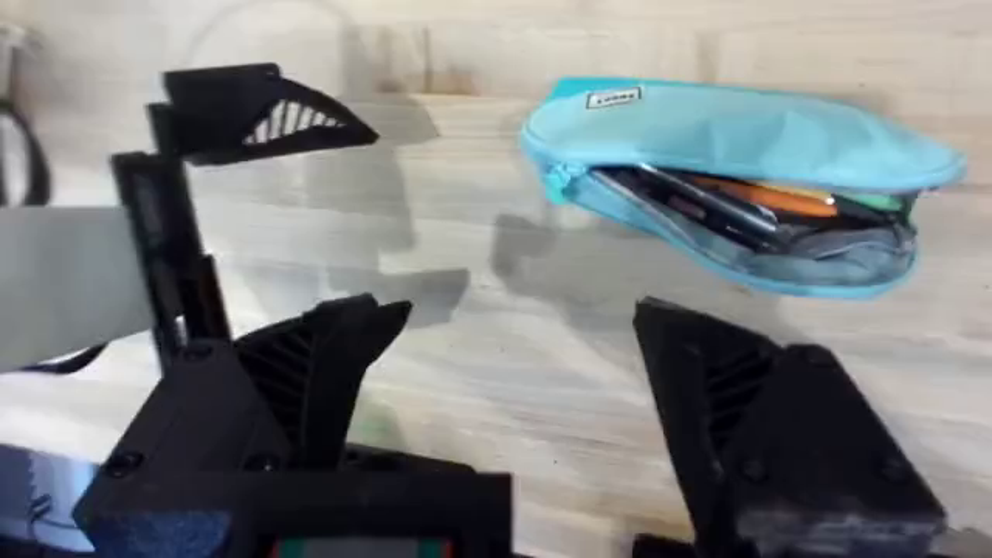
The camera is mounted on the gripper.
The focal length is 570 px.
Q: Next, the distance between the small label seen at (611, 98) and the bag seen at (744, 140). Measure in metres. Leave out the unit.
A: 0.081
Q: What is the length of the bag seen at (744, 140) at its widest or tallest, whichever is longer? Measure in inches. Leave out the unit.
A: 8.7
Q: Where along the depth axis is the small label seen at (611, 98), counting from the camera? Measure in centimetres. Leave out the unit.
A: 33.5
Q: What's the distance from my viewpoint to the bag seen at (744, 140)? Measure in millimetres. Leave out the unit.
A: 294
